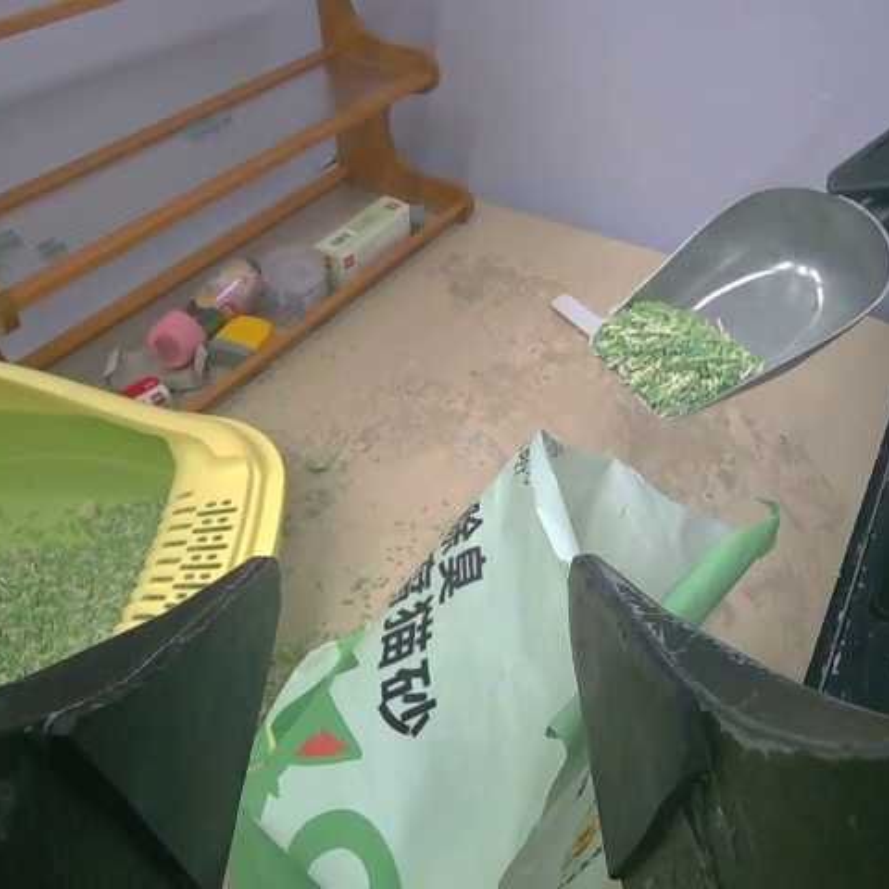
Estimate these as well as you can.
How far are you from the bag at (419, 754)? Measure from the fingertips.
139mm
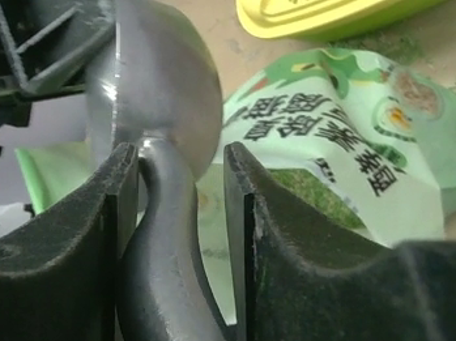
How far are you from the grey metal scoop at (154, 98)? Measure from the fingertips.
53mm
